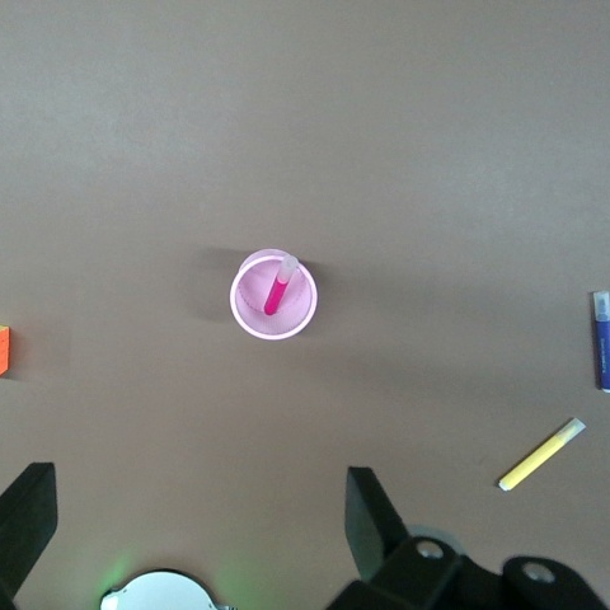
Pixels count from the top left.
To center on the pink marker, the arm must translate right.
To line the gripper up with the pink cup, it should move 3 cm to the right and 6 cm up.
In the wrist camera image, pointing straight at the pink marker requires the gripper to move up.
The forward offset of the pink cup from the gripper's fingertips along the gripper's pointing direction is 44 cm.
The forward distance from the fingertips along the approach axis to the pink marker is 35 cm.
